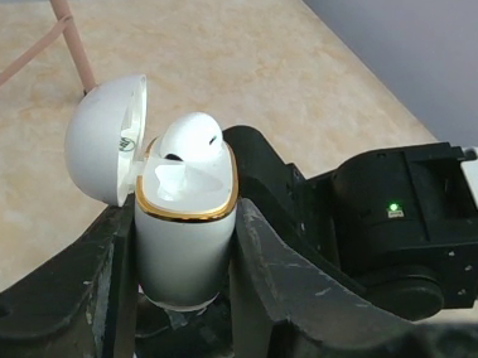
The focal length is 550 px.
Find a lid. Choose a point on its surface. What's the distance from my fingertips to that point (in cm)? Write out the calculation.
Where the fingertips would meet: at (181, 212), depth ≈ 14.9 cm
Lid: at (104, 135), depth ≈ 11.7 cm
Ahead = object depth - fingertip depth = 11.7 - 14.9 = -3.2 cm
Right of the fingertips ≈ -1.7 cm
Down from the fingertips ≈ -2.1 cm
Straight-line distance = sqrt(ahead^2 + right^2 + down^2) = sqrt((-3.2)^2 + (-1.7)^2 + (-2.1)^2) = 4.2 cm
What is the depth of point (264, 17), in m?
0.89
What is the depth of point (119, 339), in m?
0.10
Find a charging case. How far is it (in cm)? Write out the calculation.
Location: (186, 192)
Edges: (101, 85), (224, 278)
Size in the image = sqrt((224 - 101)^2 + (278 - 85)^2) = 229 px
Physical size ≈ 5.2 cm
Distance from the camera = focal length * physical size / size in the image = 550 * 5.2 / 229 = 12.5 cm
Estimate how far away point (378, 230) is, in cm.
25.7
